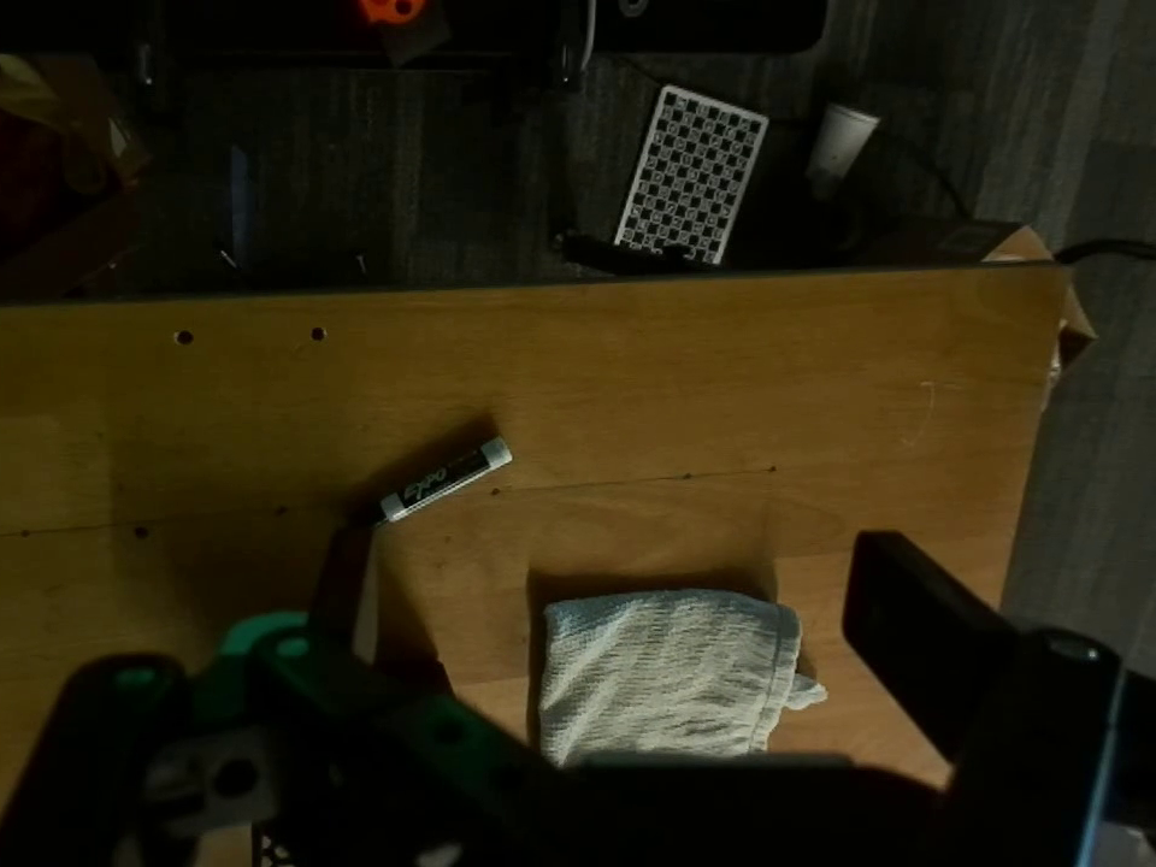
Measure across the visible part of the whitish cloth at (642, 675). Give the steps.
True span ≈ 19.4 cm
Edges: (542, 681), (795, 668)
Span in the image = √((795 − 542)² + (681 − 668)²) = 253 px
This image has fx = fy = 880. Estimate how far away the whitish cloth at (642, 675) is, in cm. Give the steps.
Depth = focal length × true span / span in the image = 880 × 19.4 / 253 = 67.5 cm
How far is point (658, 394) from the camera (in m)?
0.616
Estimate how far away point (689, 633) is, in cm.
66.6
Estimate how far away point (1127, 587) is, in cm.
199.6
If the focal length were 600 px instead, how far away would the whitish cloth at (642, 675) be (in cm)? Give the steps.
Depth = focal length × true span / span in the image = 600 × 19.4 / 253 = 46.0 cm
